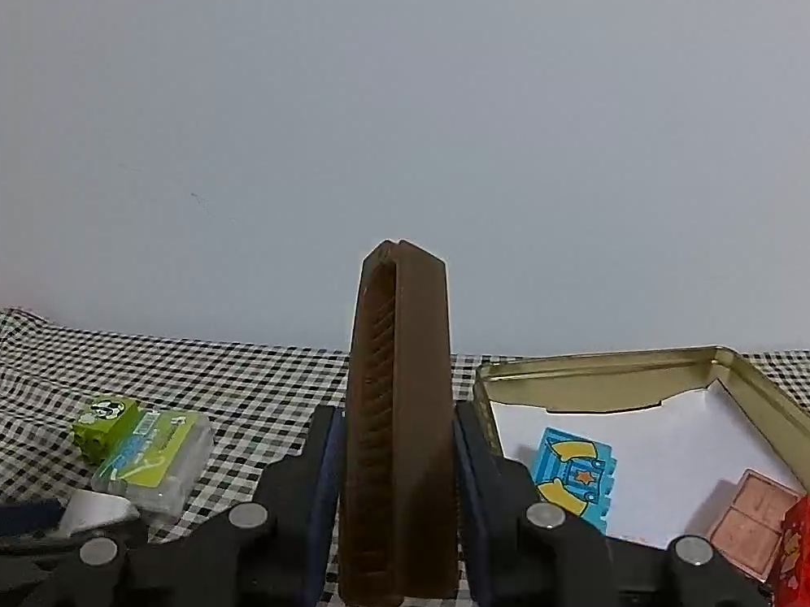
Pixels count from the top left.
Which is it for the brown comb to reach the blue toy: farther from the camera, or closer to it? farther
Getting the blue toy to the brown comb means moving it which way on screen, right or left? left
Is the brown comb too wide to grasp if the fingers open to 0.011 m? yep
